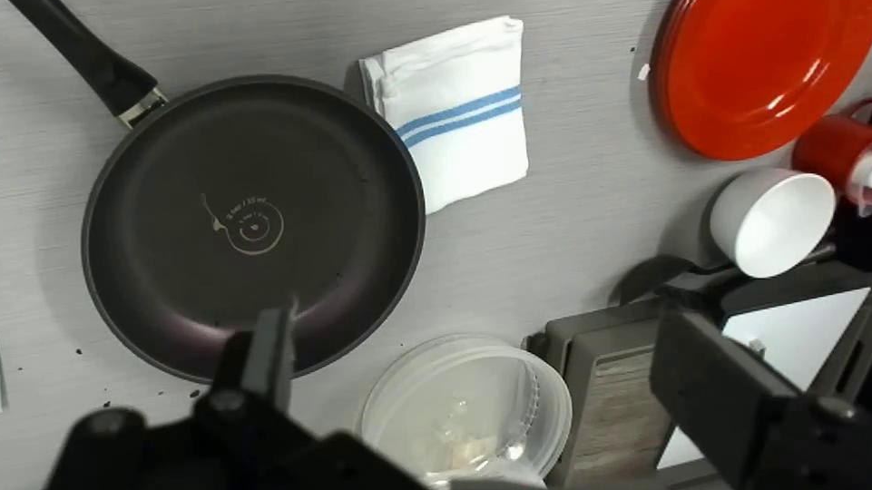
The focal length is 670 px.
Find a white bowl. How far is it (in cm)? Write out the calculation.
Location: (771, 222)
Edge pixels: (732, 179), (811, 251)
Span in the image = sqrt((811 - 732)**2 + (251 - 179)**2) = 107 px
Actual span ~ 11.7 cm
Distance from the camera = focal length * actual span / span in the image = 670 * 11.7 / 107 = 73.3 cm
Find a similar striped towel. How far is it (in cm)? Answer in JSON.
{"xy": [461, 122], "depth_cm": 62.4}
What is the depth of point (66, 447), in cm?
9.8
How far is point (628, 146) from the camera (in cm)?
71.4
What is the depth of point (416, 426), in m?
0.768
